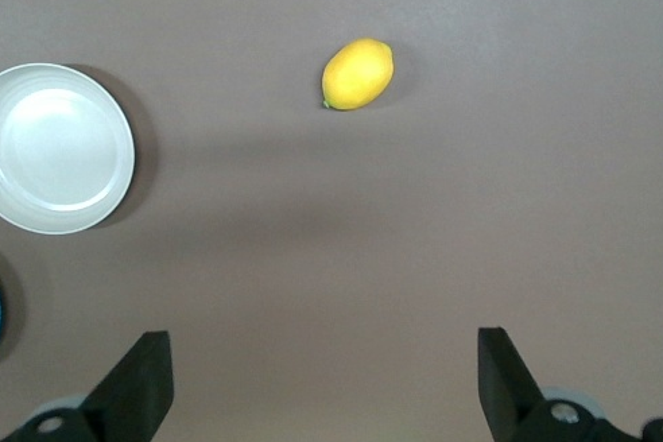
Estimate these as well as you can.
vertical error from the tool axis to the lemon, wrist view ... Up 91 mm.
the lemon depth value ... 537 mm.
